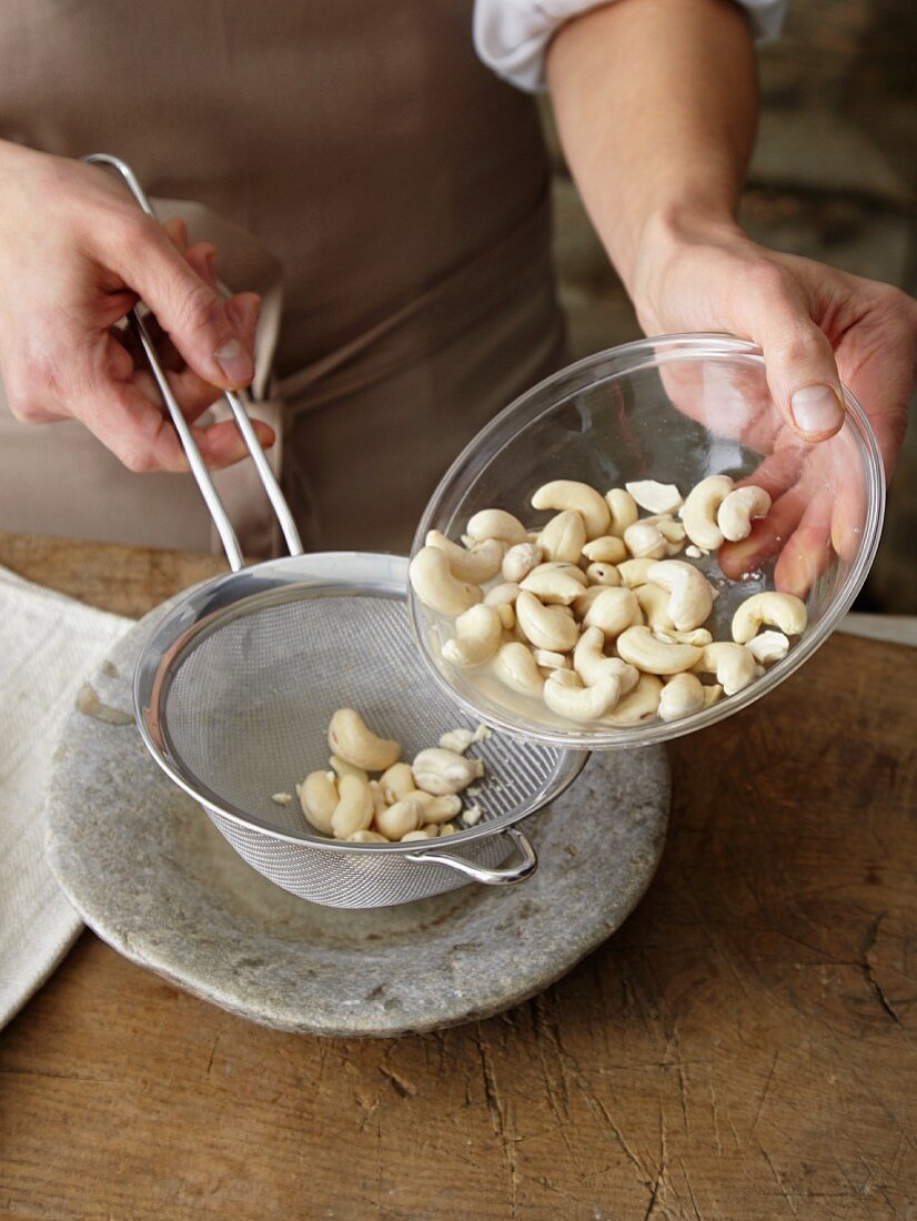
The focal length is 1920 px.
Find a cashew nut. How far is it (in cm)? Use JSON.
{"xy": [656, 652], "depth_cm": 63.0}
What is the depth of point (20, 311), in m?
0.722
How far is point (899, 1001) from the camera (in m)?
0.638
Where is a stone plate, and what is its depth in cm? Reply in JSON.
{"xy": [312, 944], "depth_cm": 64.8}
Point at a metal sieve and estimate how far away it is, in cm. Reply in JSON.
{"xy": [289, 692], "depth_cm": 73.3}
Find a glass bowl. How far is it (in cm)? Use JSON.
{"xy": [681, 448], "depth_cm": 65.9}
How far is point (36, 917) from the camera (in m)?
0.659
